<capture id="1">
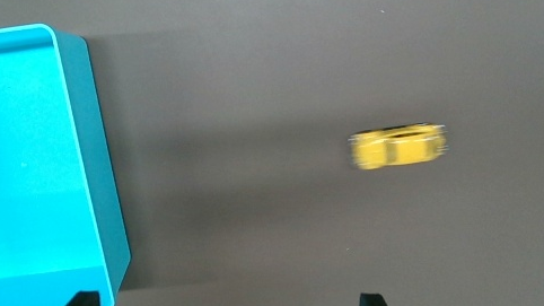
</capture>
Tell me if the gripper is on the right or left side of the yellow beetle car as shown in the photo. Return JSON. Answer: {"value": "left"}
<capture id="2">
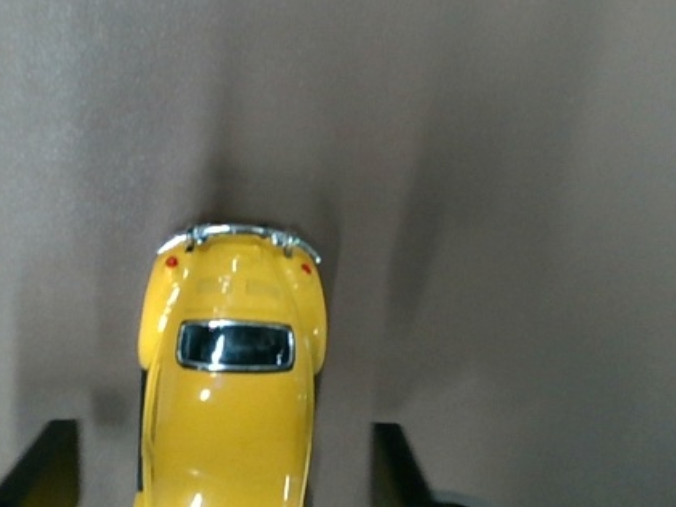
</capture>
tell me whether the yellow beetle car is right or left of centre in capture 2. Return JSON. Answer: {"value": "left"}
